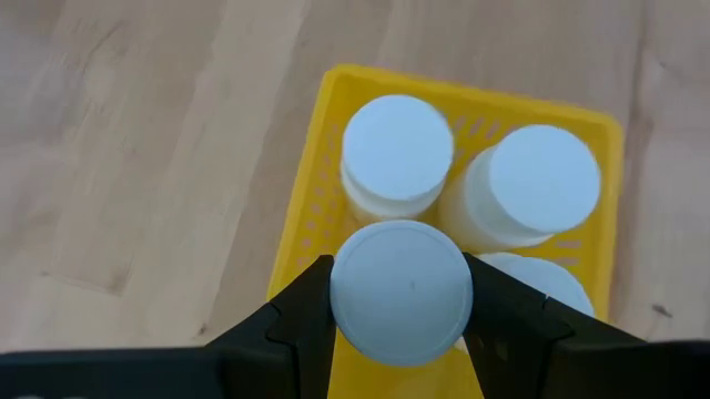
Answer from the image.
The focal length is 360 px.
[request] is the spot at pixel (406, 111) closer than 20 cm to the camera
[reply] Yes.
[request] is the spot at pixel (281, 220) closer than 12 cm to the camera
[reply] No.
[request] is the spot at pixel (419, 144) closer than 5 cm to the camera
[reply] No.
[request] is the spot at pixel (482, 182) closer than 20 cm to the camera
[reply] Yes.
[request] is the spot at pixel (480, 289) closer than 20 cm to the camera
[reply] Yes.
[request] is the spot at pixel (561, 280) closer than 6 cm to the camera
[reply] No.
